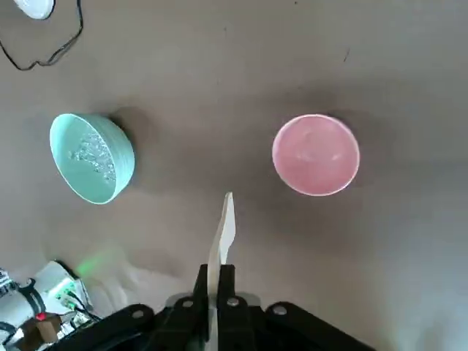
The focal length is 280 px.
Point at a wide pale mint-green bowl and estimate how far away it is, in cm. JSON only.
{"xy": [88, 183], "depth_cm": 64.8}
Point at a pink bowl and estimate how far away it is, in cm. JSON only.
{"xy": [316, 149], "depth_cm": 43.4}
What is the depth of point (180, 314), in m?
0.101
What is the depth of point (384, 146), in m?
0.400
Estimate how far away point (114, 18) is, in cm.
52.9
